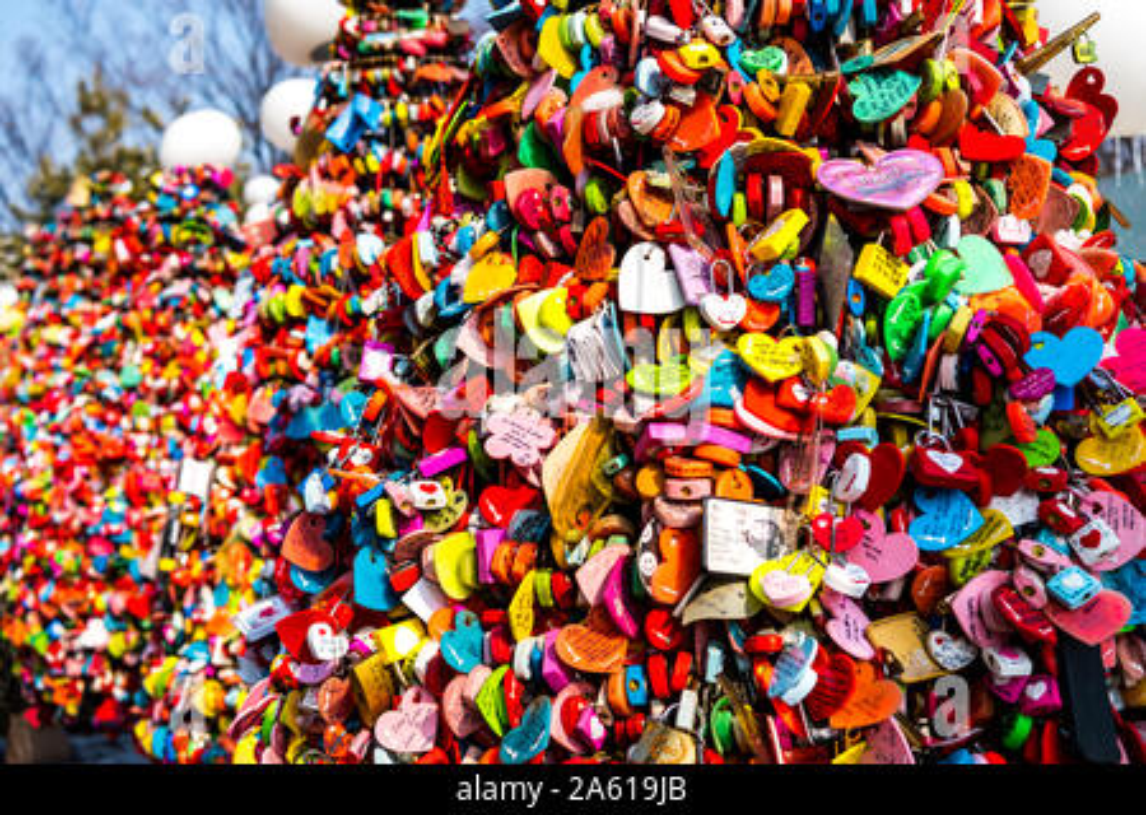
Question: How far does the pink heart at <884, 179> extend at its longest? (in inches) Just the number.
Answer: 3.5

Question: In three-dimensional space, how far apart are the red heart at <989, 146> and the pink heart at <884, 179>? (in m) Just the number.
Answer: 0.124

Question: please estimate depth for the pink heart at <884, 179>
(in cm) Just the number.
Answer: 115.5

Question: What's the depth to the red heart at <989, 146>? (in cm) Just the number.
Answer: 122.7

